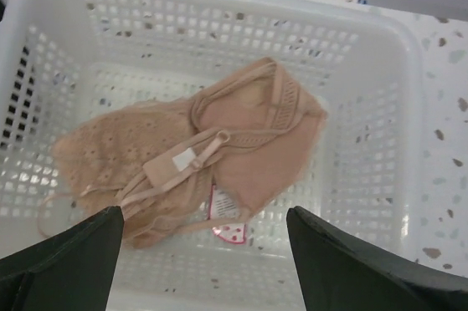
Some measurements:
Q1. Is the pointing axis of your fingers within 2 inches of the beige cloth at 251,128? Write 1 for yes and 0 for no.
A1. 0

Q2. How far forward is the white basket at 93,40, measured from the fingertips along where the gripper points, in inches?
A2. 9.4

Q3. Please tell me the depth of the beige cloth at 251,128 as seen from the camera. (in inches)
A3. 13.1

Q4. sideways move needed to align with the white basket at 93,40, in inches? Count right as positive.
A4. -4.6

